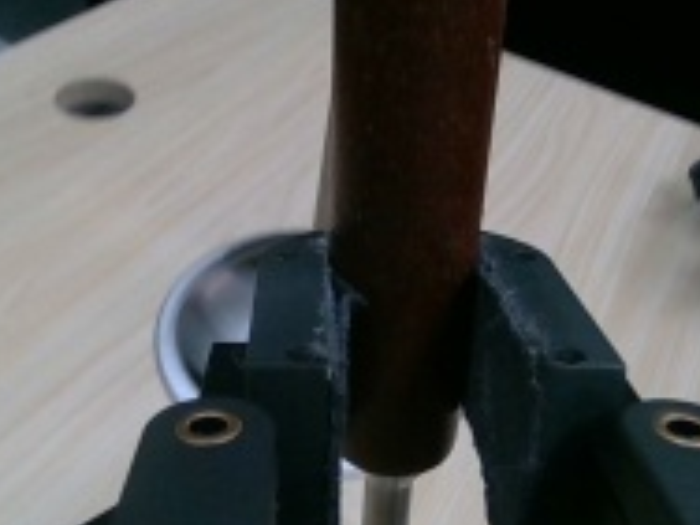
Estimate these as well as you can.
1. Is the surface at (668, 351) or is the handle at (415, 121) the farther one from the camera? Answer in a sentence.
The surface at (668, 351) is deeper.
2. Depth comparison between the surface at (91, 452) and the surface at (471, 247): which is farther? Answer in a sentence.
The surface at (91, 452), it's more distant.
3. From where this photo was taken, how far away is the surface at (9, 113)? Tell me briefly.
Estimated at 475 mm.
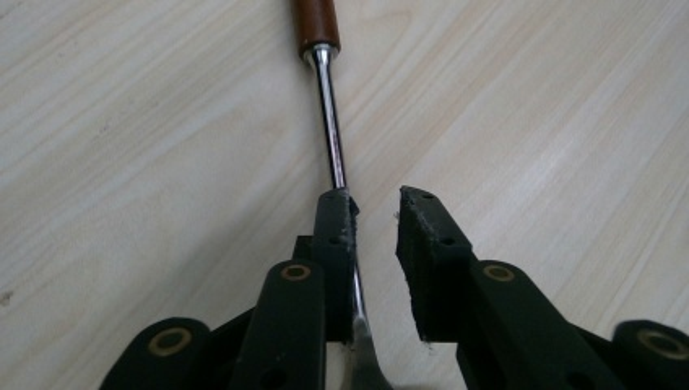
4. Is the surface at (465, 255) or is the ladle at (332, 137) the farther one from the camera? Answer in a sentence.
The ladle at (332, 137) is deeper.
5. Depth comparison between the surface at (41, 239) and the surface at (506, 155): which is farther? Answer in a sentence.
The surface at (506, 155), it's more distant.
6. From where this photo was taken, how far away is the surface at (197, 212)? Tell me briefly.
Estimated at 134 mm.
